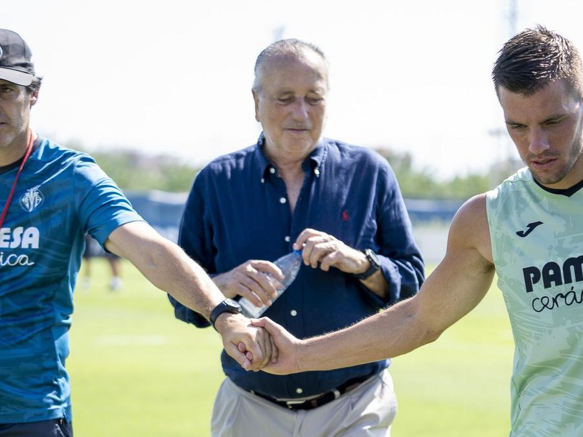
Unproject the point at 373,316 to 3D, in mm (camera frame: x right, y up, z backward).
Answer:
(352, -423, -4212)

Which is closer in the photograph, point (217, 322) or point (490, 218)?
point (490, 218)

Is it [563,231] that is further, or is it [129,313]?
[129,313]

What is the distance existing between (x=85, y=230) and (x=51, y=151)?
1.35 ft

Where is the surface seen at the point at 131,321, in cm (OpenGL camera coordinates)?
(-312, -200, -1911)

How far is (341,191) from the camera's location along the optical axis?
503 centimetres

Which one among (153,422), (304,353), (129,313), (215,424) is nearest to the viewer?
(304,353)

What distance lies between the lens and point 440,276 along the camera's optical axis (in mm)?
3892

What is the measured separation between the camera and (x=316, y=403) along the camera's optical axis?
192 inches

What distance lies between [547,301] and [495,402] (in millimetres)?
7372

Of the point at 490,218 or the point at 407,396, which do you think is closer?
the point at 490,218

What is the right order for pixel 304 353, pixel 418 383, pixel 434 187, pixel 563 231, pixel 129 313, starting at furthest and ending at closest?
1. pixel 434 187
2. pixel 129 313
3. pixel 418 383
4. pixel 304 353
5. pixel 563 231

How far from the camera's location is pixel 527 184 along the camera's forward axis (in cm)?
363

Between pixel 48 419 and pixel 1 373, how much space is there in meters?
0.29

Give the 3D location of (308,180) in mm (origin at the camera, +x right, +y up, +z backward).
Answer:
(88, 196, -5042)

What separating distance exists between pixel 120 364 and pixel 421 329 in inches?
384

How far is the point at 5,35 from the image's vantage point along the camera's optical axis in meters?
4.58

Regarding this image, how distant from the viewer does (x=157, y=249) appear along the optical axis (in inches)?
170

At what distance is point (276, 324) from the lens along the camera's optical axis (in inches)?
184

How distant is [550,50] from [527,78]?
0.15 meters

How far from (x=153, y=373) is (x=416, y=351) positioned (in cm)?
413

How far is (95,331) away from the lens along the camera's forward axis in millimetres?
17186

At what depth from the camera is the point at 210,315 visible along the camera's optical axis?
4425mm
